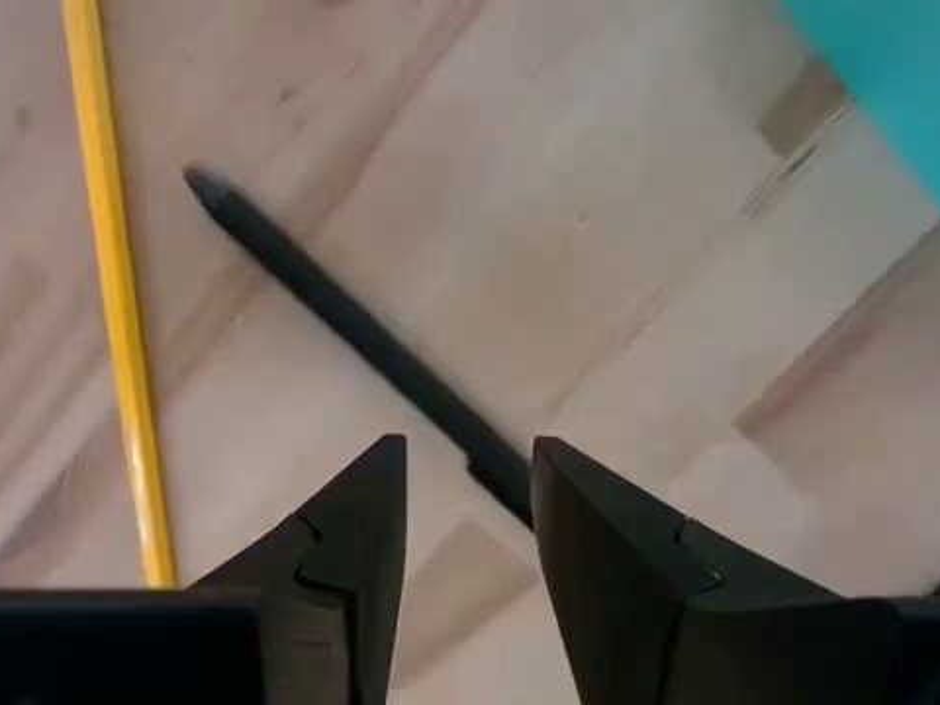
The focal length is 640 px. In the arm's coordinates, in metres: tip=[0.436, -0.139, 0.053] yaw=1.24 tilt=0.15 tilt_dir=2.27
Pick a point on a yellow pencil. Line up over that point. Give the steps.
Yellow pencil: pixel (114, 294)
Going straight down, the gripper lands at: (444, 383)
Offset right in the picture ≈ -0.081 m
Offset up in the picture ≈ 0.023 m
Picture right, in the arm's axes = (cos(yaw), sin(yaw)) = (cos(1.24), sin(1.24)) = (0.325, 0.946)
Picture up, in the arm's axes = (-sin(yaw), cos(yaw)) = (-0.946, 0.325)
Move = offset right × picture right + offset up × picture up = -0.081 × (0.325, 0.946) + 0.023 × (-0.946, 0.325) = (-0.048, -0.069) m
Target = tip + move = (0.436, -0.139) + (-0.048, -0.069) = (0.388, -0.208) m
Length of the move = √((-0.048)² + (-0.069)²) = 0.084 m
Already lined up (within 0.02 m)? 0.084 ≥ 0.02, so no
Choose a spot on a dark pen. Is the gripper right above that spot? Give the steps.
Dark pen: pixel (322, 294)
Going straight down, the gripper lands at: (444, 383)
Offset right in the picture ≈ -0.030 m
Offset up in the picture ≈ 0.023 m
Picture right, in the arm's axes = (cos(yaw), sin(yaw)) = (cos(1.24), sin(1.24)) = (0.325, 0.946)
Picture up, in the arm's axes = (-sin(yaw), cos(yaw)) = (-0.946, 0.325)
Move = offset right × picture right + offset up × picture up = -0.030 × (0.325, 0.946) + 0.023 × (-0.946, 0.325) = (-0.032, -0.021) m
Target = tip + move = (0.436, -0.139) + (-0.032, -0.021) = (0.404, -0.160) m
Length of the move = √((-0.032)² + (-0.021)²) = 0.038 m
Lined up (within 0.02 m)? 0.038 ≥ 0.02, so no
